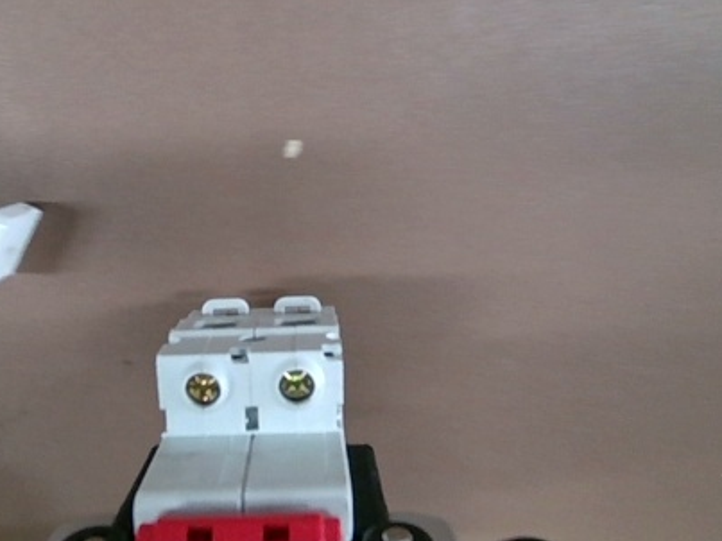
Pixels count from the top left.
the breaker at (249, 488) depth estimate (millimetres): 118
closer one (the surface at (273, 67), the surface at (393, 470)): surface at (273, 67)
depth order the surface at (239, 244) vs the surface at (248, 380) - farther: surface at (239, 244)
